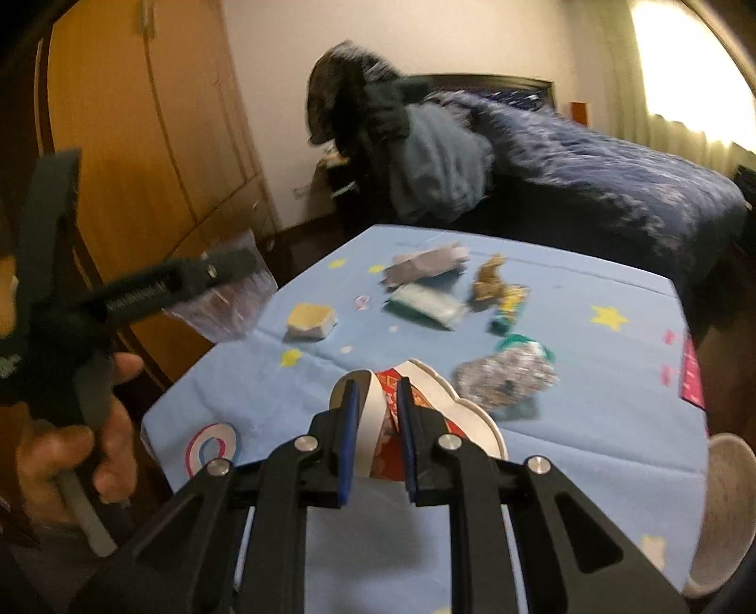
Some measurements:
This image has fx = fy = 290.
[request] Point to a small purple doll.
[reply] not found
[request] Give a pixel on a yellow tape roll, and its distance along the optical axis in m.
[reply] not visible
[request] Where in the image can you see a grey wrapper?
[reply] 425,264
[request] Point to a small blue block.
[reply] not found
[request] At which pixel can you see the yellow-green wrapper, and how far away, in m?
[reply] 511,307, 0.287 m
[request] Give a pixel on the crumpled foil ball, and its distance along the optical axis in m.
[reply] 505,378, 0.215 m
